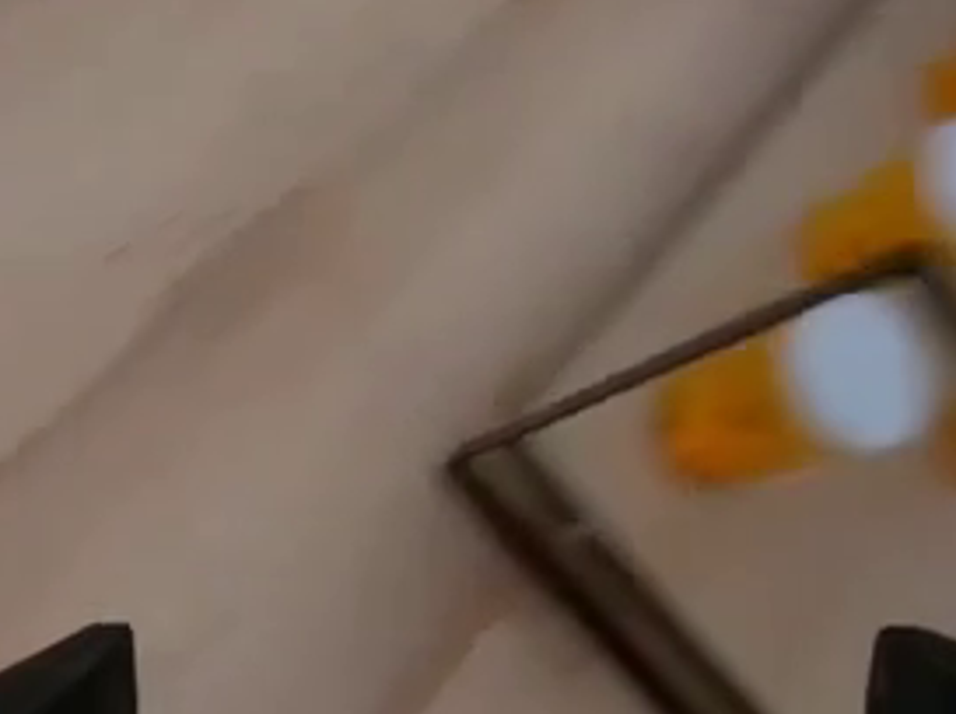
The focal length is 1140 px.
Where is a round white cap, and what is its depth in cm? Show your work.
Position in the image: (856, 369)
Edges: (823, 304), (894, 445)
Size in pixels = √((894 - 823)² + (445 - 304)²) = 158 px
True size ≈ 4.3 cm
Distance = focal length × true size / size in pixels = 1140 × 4.3 / 158 = 31.0 cm
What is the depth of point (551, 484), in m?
0.341
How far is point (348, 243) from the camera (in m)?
0.370
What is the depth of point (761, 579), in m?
0.367
